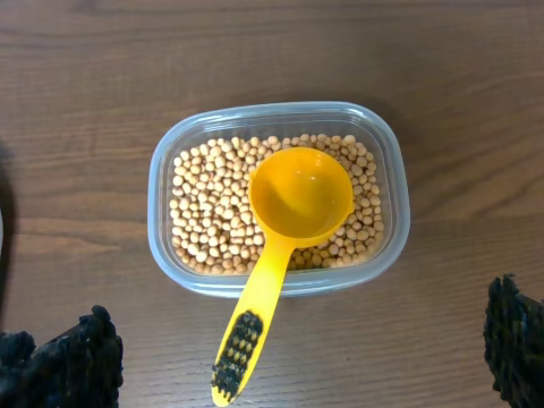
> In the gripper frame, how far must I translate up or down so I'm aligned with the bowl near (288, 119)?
Roughly 1.9 centimeters up.
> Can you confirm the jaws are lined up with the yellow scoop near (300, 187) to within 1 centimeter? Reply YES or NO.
NO
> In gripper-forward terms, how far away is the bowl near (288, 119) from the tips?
17.5 centimeters from the fingertips.
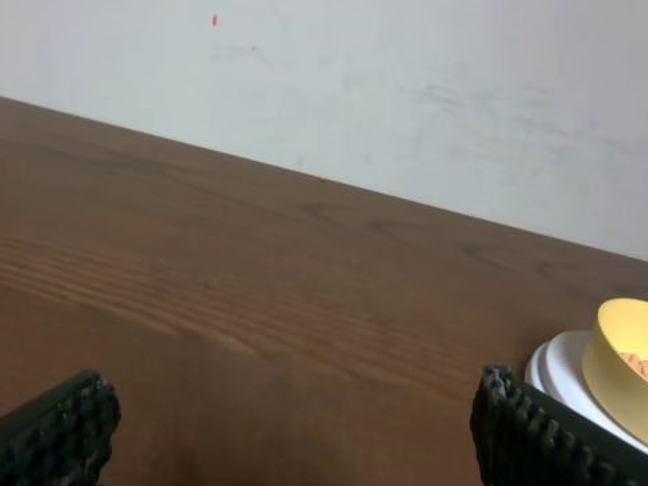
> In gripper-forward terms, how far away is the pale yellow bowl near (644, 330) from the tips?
20.1 centimeters from the fingertips.
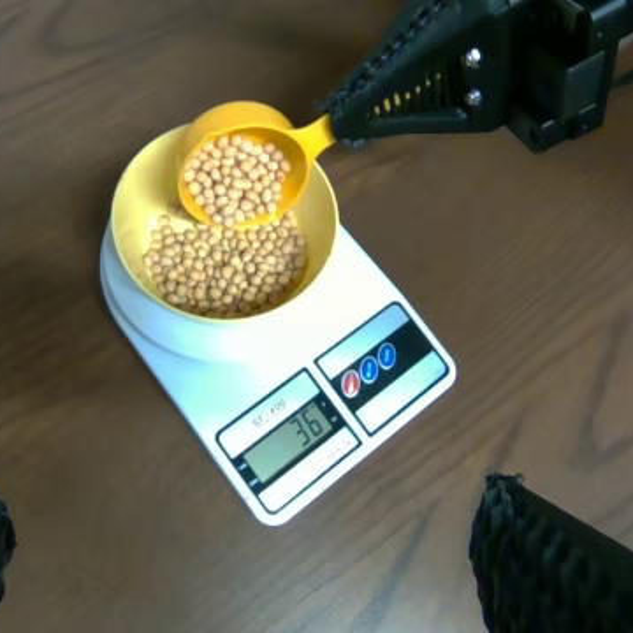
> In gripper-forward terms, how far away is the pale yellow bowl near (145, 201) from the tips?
24.7 centimeters from the fingertips.
